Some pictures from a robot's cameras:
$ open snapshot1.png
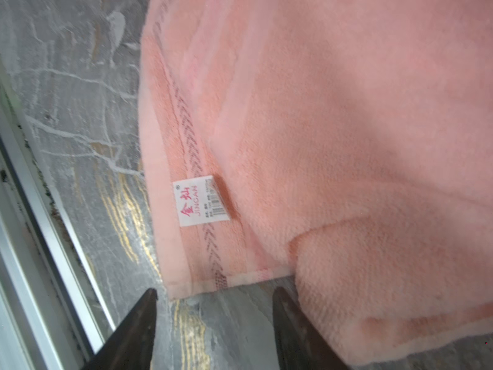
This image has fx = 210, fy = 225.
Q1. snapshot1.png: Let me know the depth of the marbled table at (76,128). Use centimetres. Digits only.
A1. 13.0

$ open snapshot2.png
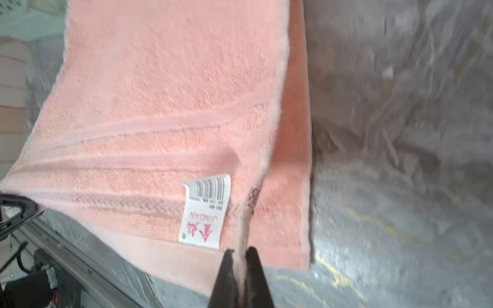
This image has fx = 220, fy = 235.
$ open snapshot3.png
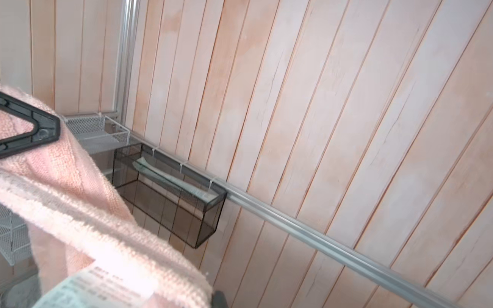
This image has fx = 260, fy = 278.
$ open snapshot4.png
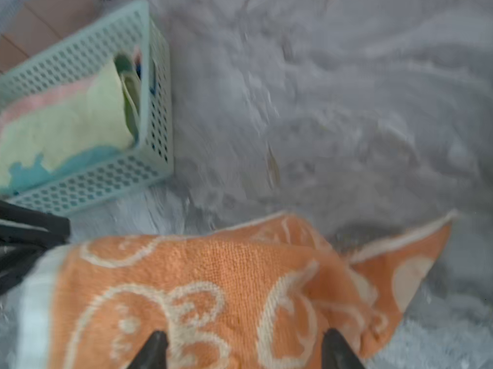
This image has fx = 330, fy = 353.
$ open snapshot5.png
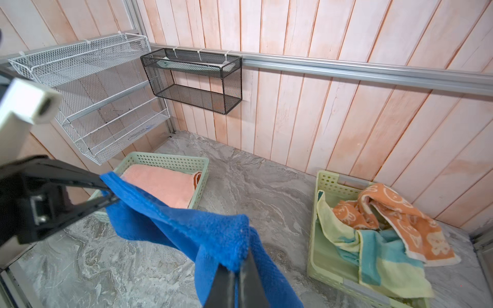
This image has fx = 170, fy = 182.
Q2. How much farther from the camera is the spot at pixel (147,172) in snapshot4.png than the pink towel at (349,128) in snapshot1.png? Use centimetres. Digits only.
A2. 27.9

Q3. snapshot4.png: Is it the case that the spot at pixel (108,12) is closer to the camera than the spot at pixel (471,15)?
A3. No

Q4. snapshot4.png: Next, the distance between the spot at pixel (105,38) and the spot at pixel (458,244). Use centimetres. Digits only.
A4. 53.8

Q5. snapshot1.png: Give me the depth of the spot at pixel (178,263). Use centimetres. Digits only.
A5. 12.9

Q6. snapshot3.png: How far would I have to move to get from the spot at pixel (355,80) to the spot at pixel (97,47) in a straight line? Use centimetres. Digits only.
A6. 69.2

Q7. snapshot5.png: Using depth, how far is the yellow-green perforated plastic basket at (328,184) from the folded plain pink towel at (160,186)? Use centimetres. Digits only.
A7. 58.9

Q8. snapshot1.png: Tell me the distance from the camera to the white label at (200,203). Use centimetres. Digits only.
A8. 13.4

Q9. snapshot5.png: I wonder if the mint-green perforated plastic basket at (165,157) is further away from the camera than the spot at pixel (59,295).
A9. Yes

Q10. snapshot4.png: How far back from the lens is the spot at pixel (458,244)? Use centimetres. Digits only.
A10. 28.2

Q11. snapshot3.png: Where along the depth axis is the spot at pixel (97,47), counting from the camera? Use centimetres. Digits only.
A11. 70.3

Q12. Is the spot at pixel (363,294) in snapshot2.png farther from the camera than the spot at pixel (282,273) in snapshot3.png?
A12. No

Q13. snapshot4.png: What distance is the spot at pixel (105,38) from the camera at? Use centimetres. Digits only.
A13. 51.1

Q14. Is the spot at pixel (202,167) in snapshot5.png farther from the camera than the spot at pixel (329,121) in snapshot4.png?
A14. Yes

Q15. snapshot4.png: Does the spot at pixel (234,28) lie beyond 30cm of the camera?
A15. Yes

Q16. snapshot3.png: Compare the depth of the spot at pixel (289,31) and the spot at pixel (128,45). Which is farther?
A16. spot at pixel (128,45)

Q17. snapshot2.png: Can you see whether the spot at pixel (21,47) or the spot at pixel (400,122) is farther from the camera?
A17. spot at pixel (21,47)

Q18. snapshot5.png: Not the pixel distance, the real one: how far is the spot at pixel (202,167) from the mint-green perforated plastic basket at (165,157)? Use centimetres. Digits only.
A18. 15.2

